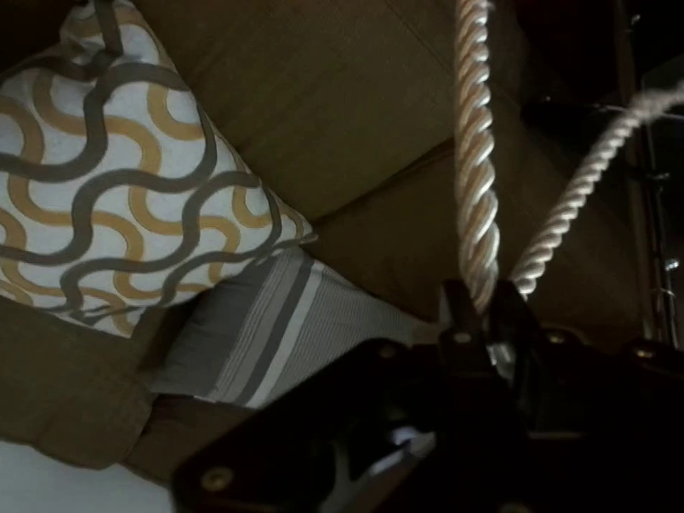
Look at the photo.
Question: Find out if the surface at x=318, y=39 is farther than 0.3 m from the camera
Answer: yes

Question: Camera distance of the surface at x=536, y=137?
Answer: approx. 0.756 m

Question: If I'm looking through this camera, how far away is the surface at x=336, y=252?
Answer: approx. 0.948 m

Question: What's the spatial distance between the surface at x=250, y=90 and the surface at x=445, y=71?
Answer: approx. 0.242 m

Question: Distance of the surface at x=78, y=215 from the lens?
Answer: approx. 0.671 m

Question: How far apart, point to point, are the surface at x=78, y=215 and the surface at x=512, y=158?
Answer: approx. 0.571 m

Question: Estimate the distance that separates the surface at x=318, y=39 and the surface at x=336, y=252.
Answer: approx. 0.429 m

